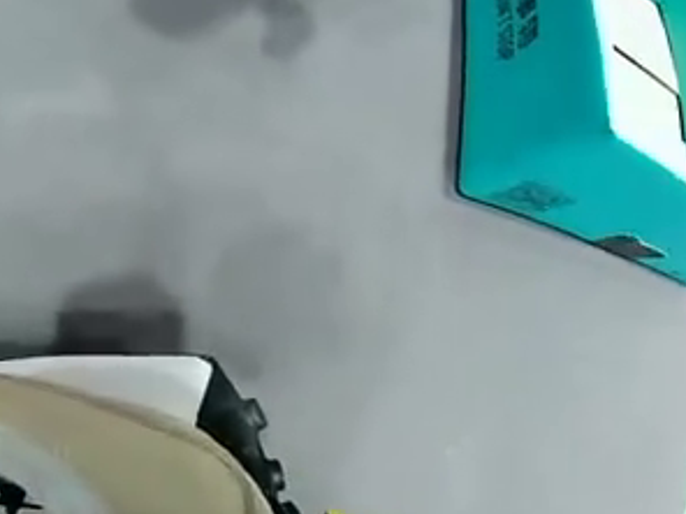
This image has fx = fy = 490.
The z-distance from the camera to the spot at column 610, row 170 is 9.1 inches.
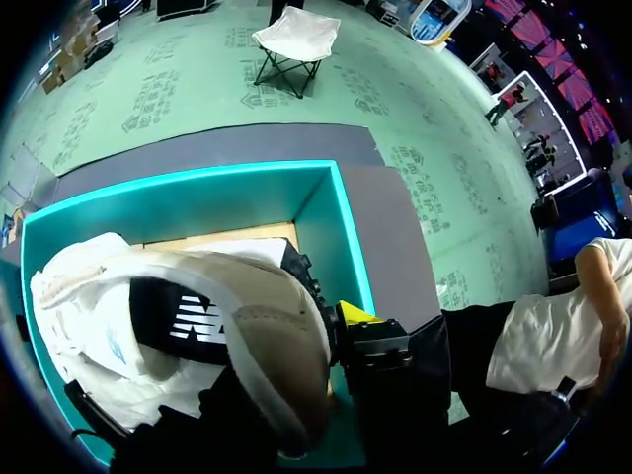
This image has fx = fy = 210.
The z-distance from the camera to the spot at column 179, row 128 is 41.3 inches.
